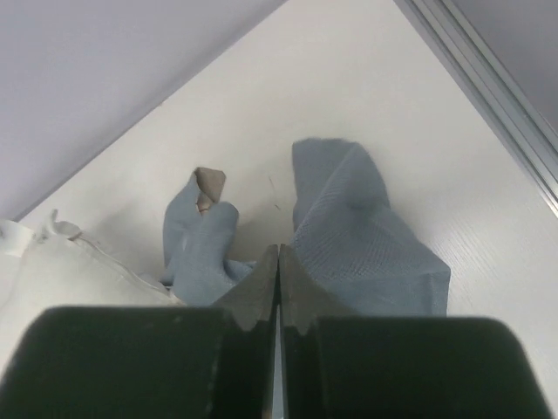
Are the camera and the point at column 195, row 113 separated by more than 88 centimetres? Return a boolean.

False

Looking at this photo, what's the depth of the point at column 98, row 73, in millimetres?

About 537 millimetres

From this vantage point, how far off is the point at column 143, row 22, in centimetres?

About 49.8 centimetres

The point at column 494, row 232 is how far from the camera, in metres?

About 0.400 metres

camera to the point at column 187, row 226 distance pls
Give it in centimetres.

About 55.2 centimetres

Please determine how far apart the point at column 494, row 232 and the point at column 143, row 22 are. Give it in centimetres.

About 55.8 centimetres

